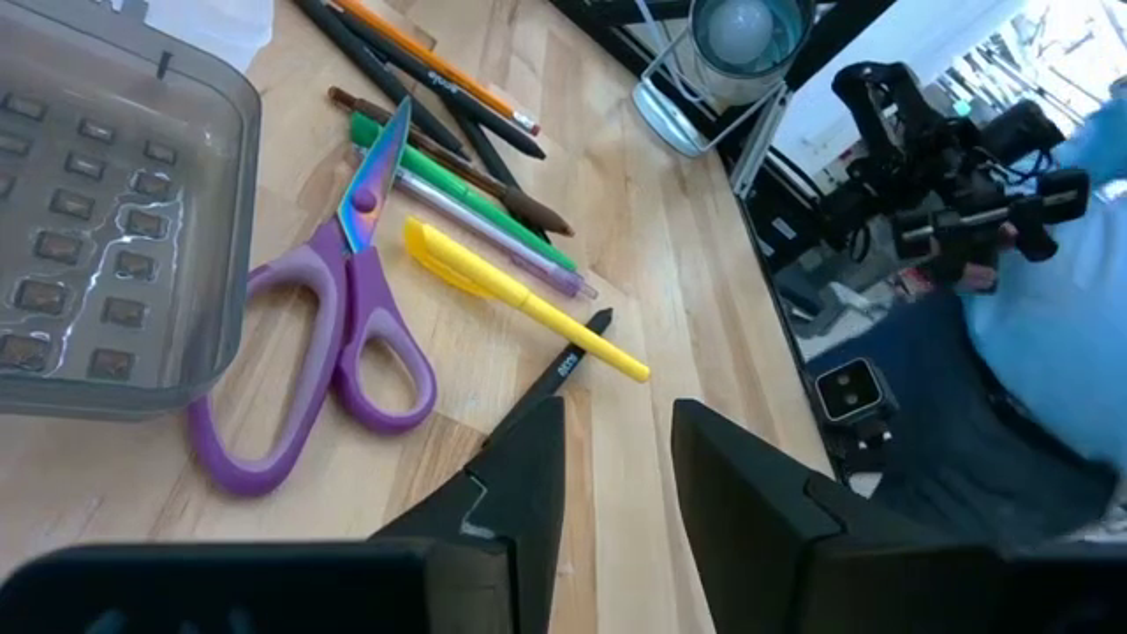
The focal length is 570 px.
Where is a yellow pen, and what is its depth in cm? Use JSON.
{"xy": [520, 302], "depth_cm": 21.3}
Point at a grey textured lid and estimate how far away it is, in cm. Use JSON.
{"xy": [106, 229], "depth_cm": 14.0}
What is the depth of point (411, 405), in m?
0.176
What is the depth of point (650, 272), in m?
0.313
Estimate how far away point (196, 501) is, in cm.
12.7
